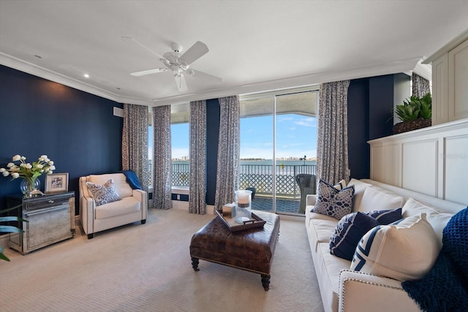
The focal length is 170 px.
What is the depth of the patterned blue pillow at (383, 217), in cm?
139.4
